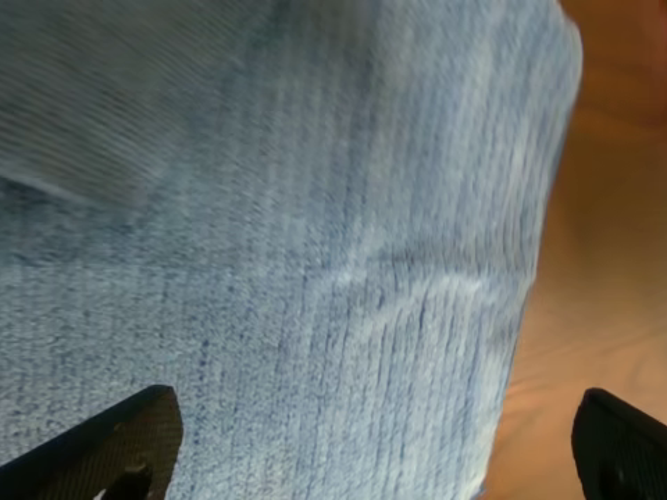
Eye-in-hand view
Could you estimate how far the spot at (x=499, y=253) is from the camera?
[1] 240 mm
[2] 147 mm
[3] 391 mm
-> [1] 240 mm
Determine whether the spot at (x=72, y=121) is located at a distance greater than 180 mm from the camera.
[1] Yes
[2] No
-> [2] No
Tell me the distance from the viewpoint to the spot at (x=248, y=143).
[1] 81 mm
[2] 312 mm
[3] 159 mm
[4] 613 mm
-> [3] 159 mm
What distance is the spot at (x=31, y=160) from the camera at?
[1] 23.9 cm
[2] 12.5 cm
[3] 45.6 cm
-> [2] 12.5 cm
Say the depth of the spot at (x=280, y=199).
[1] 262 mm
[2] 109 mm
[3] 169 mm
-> [3] 169 mm
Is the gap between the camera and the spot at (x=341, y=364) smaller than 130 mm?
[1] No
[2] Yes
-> [1] No
